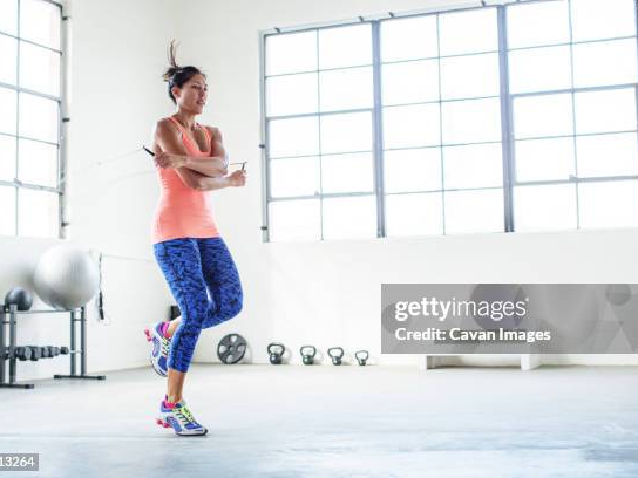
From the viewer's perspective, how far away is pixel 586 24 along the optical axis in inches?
288

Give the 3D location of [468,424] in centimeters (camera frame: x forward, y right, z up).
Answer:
(352, 65, -80)

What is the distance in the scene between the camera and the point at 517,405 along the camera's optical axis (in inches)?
166

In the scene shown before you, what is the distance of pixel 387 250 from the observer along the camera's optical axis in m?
7.73

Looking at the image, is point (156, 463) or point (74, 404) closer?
point (156, 463)

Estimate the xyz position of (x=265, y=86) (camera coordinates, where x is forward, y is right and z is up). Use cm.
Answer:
(838, -55, 158)

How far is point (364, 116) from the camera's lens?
26.2 feet

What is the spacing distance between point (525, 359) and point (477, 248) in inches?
48.2

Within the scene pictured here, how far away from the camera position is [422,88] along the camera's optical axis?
7.79 metres

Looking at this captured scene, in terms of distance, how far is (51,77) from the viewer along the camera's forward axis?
7126mm

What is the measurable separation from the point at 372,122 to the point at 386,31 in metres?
0.91

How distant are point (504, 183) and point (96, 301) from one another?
385cm

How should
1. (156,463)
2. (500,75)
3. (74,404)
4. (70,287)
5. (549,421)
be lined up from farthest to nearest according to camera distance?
1. (500,75)
2. (70,287)
3. (74,404)
4. (549,421)
5. (156,463)

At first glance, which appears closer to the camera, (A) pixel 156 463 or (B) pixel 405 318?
(A) pixel 156 463

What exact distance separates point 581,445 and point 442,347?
4.28m

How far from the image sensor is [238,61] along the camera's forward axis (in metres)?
8.44

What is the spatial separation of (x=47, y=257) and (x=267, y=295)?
8.19 feet

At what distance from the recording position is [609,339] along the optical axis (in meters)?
6.97

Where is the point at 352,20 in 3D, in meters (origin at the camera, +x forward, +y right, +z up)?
(8.06, 0.33, 2.17)

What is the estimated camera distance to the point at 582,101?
7.31 meters

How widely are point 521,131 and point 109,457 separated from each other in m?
5.60

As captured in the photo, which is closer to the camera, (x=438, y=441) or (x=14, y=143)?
(x=438, y=441)

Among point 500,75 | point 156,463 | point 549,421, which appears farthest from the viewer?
point 500,75
